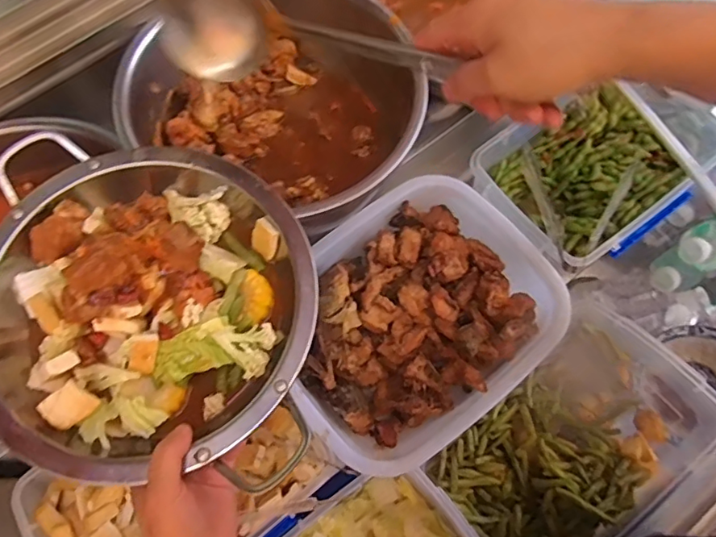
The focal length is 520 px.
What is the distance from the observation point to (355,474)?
1.748 feet

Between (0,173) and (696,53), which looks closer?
(696,53)

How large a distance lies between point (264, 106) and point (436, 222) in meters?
0.272

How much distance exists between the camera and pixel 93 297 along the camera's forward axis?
40.3 centimetres

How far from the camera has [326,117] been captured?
2.273 ft

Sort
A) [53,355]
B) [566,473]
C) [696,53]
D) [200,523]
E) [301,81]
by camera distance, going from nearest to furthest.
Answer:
[696,53] < [200,523] < [53,355] < [566,473] < [301,81]

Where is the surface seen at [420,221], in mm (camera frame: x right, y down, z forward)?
(80, -61, 672)

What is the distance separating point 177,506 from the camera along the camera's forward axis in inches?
14.40

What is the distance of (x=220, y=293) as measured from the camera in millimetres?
441

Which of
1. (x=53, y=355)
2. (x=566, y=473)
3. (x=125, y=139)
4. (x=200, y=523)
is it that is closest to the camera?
(x=200, y=523)

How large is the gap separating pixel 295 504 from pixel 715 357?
0.541 m

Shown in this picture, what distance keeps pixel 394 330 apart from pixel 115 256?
340 millimetres

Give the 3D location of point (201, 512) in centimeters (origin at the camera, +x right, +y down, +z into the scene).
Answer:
(-11.4, 17.9, 38.1)

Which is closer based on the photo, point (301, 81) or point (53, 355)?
point (53, 355)

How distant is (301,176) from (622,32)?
44.1 cm

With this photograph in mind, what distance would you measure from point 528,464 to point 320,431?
0.857 feet

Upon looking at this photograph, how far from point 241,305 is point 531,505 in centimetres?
42.1

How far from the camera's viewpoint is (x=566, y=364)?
65.3cm

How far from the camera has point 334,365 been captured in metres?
0.608

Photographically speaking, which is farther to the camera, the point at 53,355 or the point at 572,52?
the point at 53,355

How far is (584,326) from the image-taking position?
64.9 centimetres

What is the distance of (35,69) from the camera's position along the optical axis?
0.599 m

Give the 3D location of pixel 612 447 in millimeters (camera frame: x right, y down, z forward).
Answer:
(302, 213, 623)
